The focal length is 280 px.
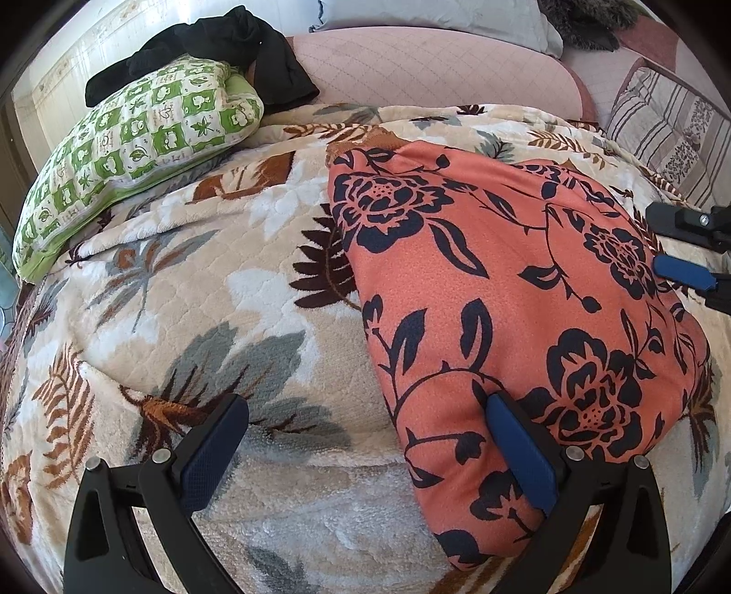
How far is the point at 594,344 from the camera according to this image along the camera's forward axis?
9.4 centimetres

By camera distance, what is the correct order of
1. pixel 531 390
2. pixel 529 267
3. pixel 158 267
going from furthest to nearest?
pixel 158 267, pixel 529 267, pixel 531 390

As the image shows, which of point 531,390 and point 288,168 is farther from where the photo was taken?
point 288,168

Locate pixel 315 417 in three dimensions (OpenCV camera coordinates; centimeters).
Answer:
(-2.5, 5.3, 13.4)

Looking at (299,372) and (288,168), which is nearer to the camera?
(299,372)

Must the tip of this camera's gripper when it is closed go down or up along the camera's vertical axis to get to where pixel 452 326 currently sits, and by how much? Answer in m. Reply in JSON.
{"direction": "up", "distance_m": 0.030}

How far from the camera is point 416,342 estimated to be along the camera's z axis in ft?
0.366

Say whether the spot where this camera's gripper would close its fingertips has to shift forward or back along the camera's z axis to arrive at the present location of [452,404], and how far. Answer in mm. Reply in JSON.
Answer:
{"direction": "back", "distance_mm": 32}

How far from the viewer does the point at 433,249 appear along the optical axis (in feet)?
0.392

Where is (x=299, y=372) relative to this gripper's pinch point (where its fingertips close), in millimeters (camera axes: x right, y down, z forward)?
(-35, -3, 18)

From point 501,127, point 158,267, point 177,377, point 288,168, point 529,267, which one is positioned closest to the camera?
point 529,267

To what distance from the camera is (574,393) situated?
88 millimetres

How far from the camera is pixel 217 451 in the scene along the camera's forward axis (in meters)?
0.077

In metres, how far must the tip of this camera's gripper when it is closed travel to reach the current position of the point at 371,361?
0.024

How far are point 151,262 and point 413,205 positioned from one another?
248 millimetres

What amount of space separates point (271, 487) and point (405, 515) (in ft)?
0.203

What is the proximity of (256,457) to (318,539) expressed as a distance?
0.049 metres

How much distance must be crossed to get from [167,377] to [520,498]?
199 mm

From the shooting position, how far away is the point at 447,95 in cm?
37.0

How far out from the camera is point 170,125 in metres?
0.226

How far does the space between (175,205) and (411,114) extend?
0.384 m

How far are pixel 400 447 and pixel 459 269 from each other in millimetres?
83

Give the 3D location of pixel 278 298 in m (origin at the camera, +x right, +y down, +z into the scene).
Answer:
(-0.057, -0.010, 0.179)

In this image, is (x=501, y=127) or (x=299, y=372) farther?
(x=501, y=127)

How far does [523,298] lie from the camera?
0.107 meters

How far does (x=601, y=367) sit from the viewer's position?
0.287 feet

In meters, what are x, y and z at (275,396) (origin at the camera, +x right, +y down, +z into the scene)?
(-0.048, 0.044, 0.141)
